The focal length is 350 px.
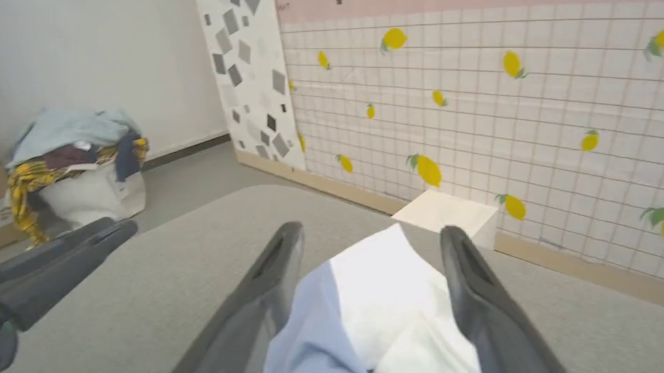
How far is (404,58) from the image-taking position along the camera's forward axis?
939 millimetres

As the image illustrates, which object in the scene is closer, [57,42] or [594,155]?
[594,155]

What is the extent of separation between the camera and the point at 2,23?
1407 millimetres

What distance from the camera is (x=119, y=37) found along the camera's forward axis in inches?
66.74

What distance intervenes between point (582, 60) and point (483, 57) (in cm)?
20.4

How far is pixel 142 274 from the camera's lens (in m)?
0.47

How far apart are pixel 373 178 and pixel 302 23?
55.6 cm

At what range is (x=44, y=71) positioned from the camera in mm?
1542

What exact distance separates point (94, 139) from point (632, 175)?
65.08 inches

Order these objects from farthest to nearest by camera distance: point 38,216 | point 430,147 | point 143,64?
1. point 143,64
2. point 38,216
3. point 430,147

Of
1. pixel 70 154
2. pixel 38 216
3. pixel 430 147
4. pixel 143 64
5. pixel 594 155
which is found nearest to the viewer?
pixel 594 155

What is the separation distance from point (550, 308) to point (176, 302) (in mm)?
401

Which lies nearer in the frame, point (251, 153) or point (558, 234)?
point (558, 234)

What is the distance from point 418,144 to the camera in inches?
40.05

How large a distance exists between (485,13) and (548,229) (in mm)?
540

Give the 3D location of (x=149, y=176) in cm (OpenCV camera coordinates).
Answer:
(-95.7, -5.1, 191.8)

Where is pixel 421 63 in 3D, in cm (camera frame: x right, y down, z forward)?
(23.7, -32.3, 91.2)

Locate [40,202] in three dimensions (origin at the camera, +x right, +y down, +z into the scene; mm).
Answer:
(-1186, 64, 1476)

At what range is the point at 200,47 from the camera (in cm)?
197.5

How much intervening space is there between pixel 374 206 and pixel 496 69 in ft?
2.03

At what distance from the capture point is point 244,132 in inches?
66.52

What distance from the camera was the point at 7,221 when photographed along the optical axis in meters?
1.41

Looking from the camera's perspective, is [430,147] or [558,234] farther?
[430,147]
